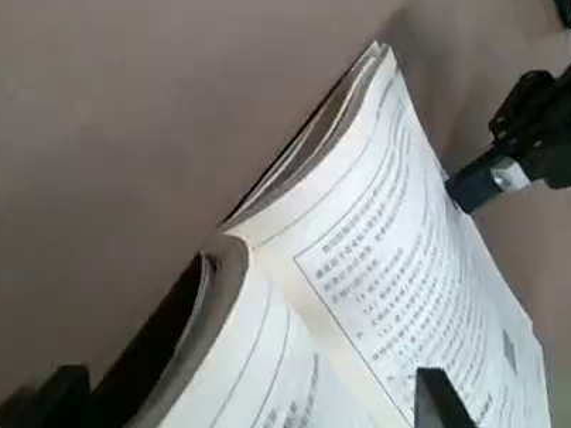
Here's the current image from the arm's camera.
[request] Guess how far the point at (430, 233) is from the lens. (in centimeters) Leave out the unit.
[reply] 25.4
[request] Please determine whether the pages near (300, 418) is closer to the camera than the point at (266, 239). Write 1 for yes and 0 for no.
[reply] 1
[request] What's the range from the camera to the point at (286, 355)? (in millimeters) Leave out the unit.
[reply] 171
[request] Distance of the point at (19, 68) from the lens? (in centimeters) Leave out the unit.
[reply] 15.9
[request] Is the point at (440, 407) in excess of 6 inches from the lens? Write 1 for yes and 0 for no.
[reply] 0
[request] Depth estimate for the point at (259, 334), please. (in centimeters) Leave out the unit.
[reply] 16.3
